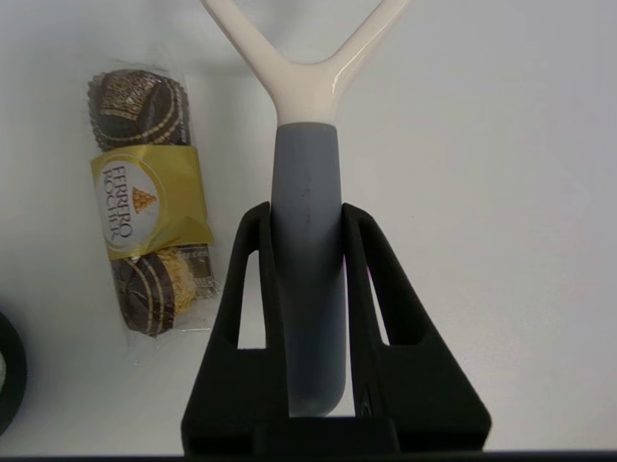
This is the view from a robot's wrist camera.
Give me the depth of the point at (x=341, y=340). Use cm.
11.6 centimeters.
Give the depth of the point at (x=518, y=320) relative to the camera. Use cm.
20.3 centimeters.
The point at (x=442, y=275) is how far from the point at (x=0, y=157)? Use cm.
21.7 centimeters.
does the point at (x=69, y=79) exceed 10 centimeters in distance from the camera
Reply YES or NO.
YES.
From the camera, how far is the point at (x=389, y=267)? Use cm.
9.8 centimeters.
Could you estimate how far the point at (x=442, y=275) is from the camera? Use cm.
20.1 centimeters.
